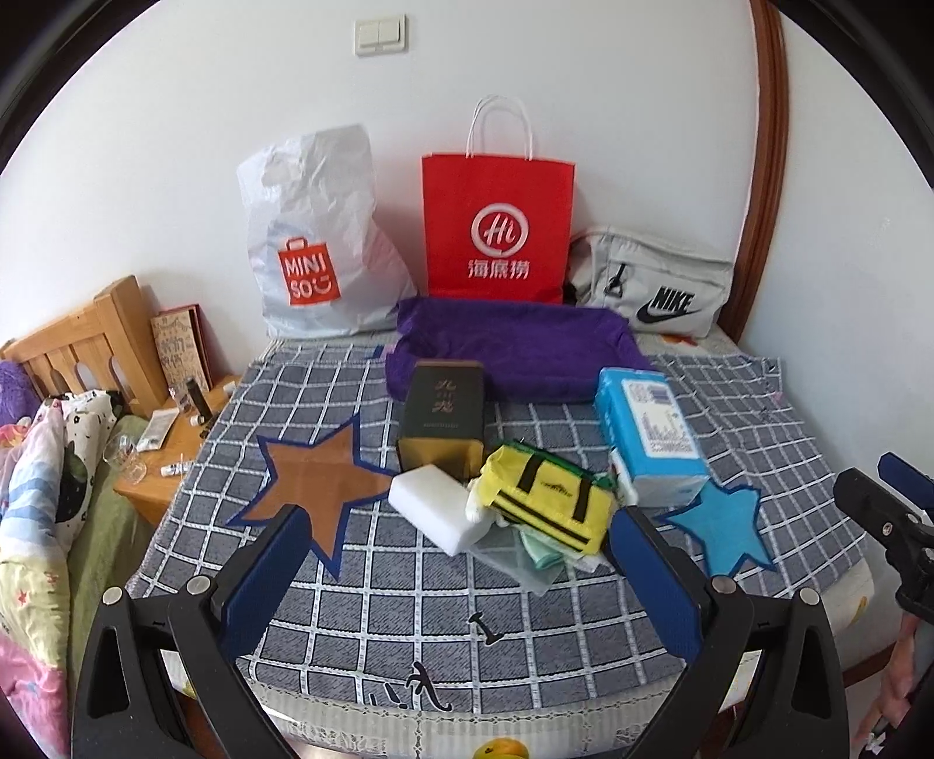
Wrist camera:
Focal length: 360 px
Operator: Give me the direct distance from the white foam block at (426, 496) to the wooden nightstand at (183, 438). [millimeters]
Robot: 651 mm
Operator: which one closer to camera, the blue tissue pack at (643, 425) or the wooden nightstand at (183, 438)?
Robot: the blue tissue pack
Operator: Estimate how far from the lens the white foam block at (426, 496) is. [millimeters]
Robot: 289 mm
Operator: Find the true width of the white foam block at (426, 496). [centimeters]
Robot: 5.1 cm
